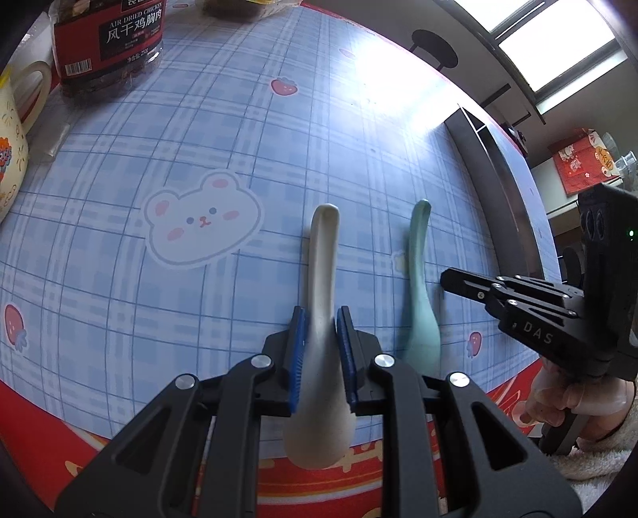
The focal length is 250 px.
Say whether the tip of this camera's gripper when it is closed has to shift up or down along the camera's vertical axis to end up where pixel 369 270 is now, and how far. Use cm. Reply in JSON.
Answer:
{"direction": "up", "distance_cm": 2.5}

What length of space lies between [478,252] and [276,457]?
0.264m

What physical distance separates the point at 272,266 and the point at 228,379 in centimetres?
7.5

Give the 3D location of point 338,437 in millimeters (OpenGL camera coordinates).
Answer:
(10, -87, -94)

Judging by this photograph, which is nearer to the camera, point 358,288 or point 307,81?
point 358,288

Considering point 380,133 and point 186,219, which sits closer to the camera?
point 186,219

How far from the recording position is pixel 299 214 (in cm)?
14.9

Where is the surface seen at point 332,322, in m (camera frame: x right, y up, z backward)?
(0.007, -0.034, -0.123)

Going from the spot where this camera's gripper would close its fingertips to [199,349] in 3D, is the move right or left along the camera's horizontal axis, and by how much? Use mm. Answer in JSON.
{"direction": "left", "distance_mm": 59}

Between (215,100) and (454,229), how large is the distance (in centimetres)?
24.3

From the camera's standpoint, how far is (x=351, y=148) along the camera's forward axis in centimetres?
18.7

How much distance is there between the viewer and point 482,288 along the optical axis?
0.466 feet

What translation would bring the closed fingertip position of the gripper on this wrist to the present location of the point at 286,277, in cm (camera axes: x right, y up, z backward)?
(-1.8, 2.3, -0.4)

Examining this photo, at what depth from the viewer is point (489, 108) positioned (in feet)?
3.656

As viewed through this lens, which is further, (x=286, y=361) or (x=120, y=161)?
(x=120, y=161)

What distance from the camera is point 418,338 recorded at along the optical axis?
5.90 inches

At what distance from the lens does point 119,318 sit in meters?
0.090

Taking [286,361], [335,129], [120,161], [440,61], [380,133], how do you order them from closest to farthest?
[286,361] < [120,161] < [335,129] < [380,133] < [440,61]

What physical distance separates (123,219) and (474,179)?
36.8 centimetres

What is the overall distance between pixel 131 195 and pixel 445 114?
0.425 m

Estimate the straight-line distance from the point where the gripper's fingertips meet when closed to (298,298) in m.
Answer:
0.016

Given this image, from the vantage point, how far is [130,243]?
10.2 cm

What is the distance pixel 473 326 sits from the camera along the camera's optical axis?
0.195 meters

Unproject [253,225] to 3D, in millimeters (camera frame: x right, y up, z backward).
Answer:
(-37, 17, -134)

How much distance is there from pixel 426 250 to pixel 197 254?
168 mm

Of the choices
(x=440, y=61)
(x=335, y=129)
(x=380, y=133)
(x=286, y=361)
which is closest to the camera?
(x=286, y=361)

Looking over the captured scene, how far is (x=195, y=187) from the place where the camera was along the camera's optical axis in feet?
0.412
